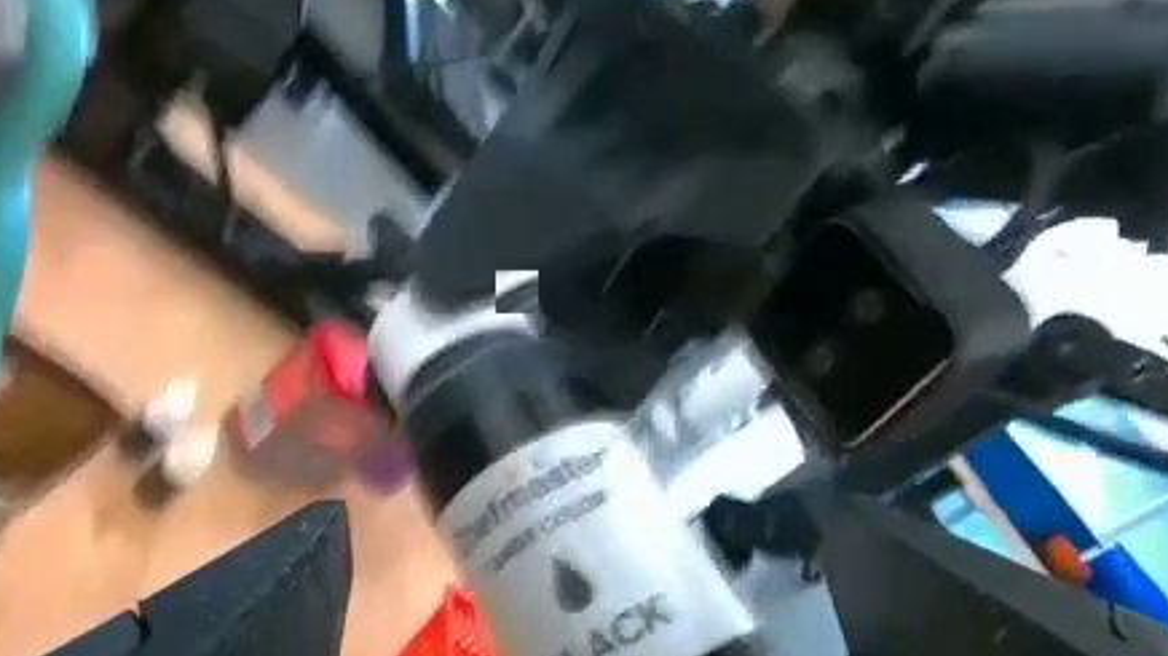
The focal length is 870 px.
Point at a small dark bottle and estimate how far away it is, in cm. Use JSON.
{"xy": [617, 617], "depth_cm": 11.7}
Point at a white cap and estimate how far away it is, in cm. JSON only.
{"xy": [416, 330], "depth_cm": 14.9}
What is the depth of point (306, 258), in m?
0.568
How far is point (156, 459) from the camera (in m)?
0.406
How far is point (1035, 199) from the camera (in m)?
0.225
